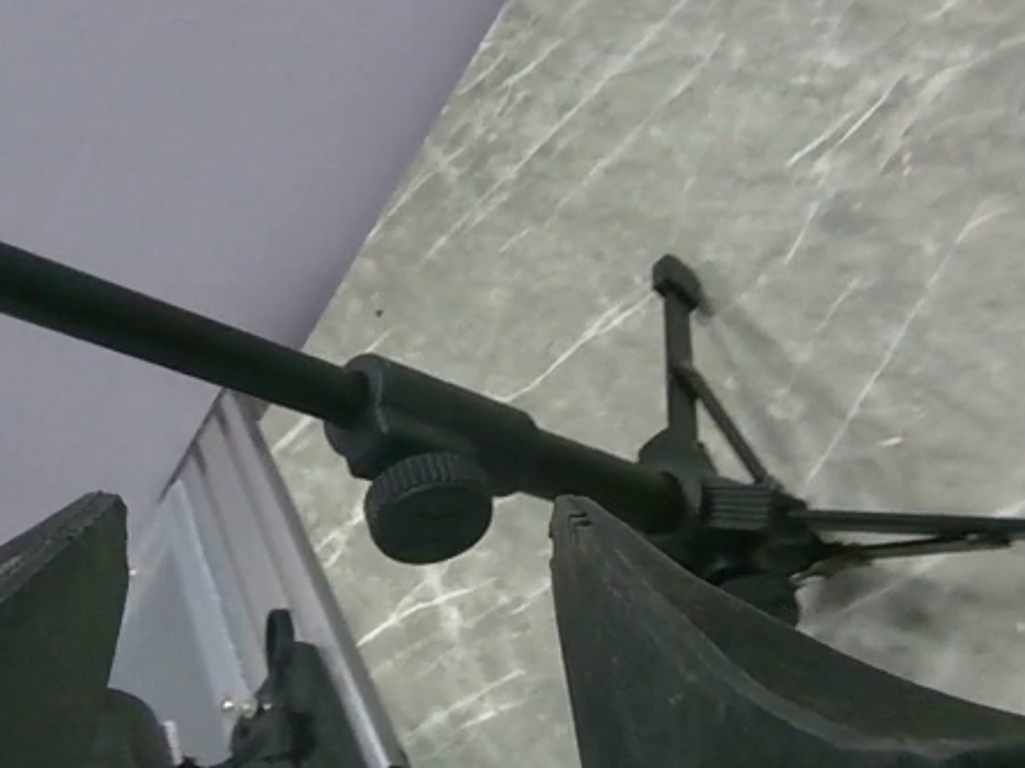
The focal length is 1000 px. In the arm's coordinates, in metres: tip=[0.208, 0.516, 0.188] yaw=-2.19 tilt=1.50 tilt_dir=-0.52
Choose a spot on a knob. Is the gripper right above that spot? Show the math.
Knob: at (426, 502)
Spot straight below the gripper: (940, 701)
Gap right in the picture ≈ -0.007 m
Gap up in the picture ≈ 0.011 m
Picture right, in the arm's axes = (cos(yaw), sin(yaw)) = (cos(-2.19), sin(-2.19)) = (-0.580, -0.814)
Picture up, in the arm's axes = (-sin(yaw), cos(yaw)) = (0.814, -0.580)
Move = gap right × picture right + gap up × picture up = -0.007 × (-0.580, -0.814) + 0.011 × (0.814, -0.580) = (0.013, -0.001) m
New position = tip + move = (0.208, 0.516) + (0.013, -0.001) = (0.221, 0.515) m
Distance to move = √(0.013² + (-0.001)²) = 0.013 m
Lined up (within 0.02 m)? 0.013 < 0.02, so yes
